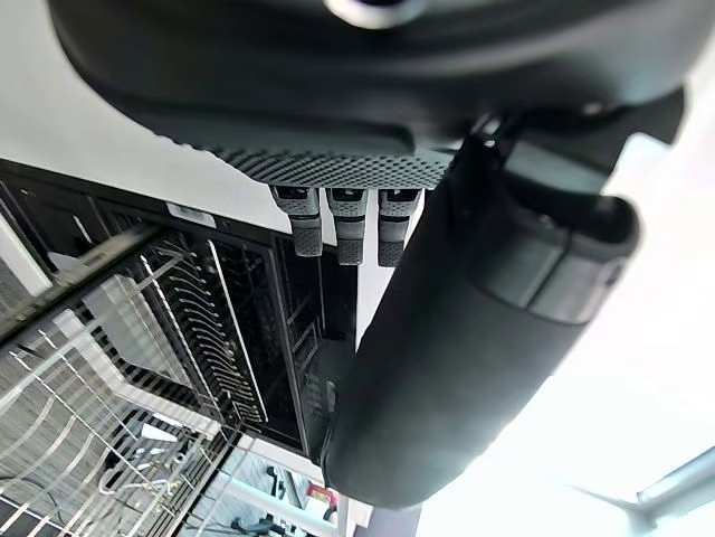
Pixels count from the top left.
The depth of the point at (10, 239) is 55.7 centimeters.
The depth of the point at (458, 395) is 6.0 centimeters.
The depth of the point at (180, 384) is 69.1 centimeters.
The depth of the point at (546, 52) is 3.9 centimeters.
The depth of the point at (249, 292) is 42.4 centimeters.
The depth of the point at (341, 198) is 13.7 centimeters.
